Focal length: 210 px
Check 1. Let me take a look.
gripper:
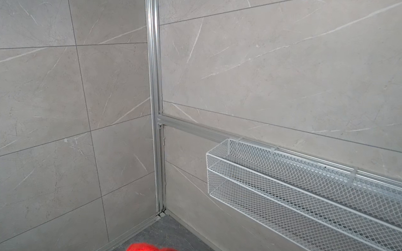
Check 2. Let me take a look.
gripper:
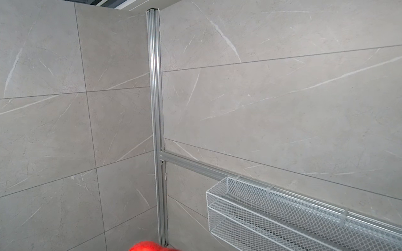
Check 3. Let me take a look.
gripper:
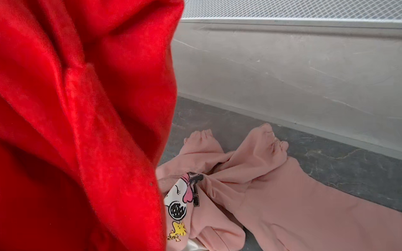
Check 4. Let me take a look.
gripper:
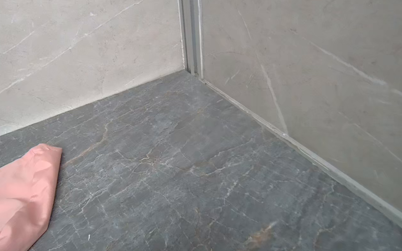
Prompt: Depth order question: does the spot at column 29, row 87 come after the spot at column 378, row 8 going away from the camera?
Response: yes

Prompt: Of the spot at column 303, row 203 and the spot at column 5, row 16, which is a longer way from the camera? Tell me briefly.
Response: Looks like the spot at column 5, row 16.

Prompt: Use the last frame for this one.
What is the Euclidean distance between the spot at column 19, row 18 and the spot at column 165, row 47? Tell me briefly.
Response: Around 0.288 metres, point to point.

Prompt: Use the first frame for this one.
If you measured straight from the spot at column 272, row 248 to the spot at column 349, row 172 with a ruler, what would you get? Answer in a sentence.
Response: It's about 0.319 metres.

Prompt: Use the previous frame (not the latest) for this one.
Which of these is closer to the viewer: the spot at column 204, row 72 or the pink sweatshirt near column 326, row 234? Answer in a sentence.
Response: The pink sweatshirt near column 326, row 234 is closer to the camera.

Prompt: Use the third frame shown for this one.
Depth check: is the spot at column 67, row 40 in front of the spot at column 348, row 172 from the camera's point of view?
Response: yes

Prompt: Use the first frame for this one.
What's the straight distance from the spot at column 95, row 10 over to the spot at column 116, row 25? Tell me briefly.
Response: Somewhere around 0.075 metres.

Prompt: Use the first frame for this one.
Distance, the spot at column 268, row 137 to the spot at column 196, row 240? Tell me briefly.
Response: Close to 0.480 metres.

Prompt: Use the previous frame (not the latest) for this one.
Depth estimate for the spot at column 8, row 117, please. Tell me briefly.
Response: Close to 0.066 metres.

